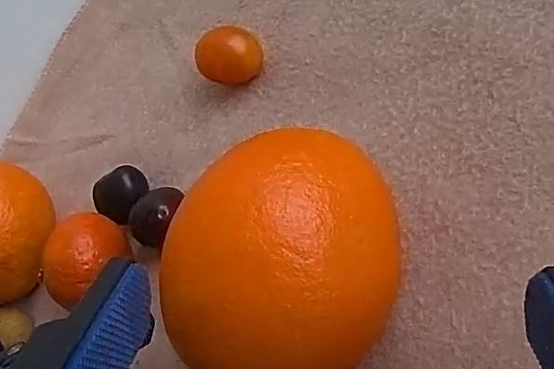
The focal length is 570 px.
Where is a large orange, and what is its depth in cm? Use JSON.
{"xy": [278, 279], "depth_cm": 11.9}
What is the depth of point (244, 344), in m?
0.119
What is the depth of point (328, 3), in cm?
22.0
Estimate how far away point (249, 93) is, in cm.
22.2
